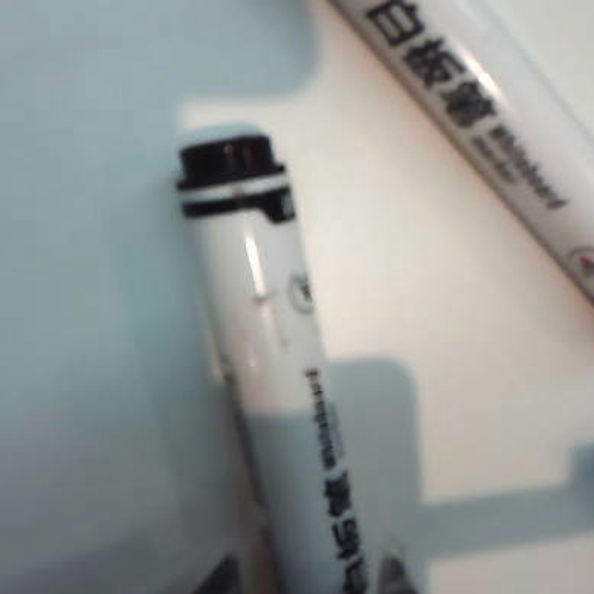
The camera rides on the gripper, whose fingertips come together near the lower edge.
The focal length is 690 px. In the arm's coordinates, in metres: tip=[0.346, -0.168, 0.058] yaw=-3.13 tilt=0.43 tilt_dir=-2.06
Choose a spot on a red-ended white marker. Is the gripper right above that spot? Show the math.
Red-ended white marker: pixel (416, 11)
Spot straight below the gripper: (304, 552)
Error right in the picture ≈ 0.013 m
Error up in the picture ≈ 0.078 m
Picture right, in the arm's axes = (cos(yaw), sin(yaw)) = (cos(-3.13), sin(-3.13)) = (-1.000, -0.012)
Picture up, in the arm's axes = (-sin(yaw), cos(yaw)) = (0.012, -1.000)
Move = error right × picture right + error up × picture up = 0.013 × (-1.000, -0.012) + 0.078 × (0.012, -1.000) = (-0.012, -0.078) m
New position = tip + move = (0.346, -0.168) + (-0.012, -0.078) = (0.334, -0.246) m
Length of the move = √((-0.012)² + (-0.078)²) = 0.079 m
Lined up (within 0.02 m)? 0.079 ≥ 0.02, so no
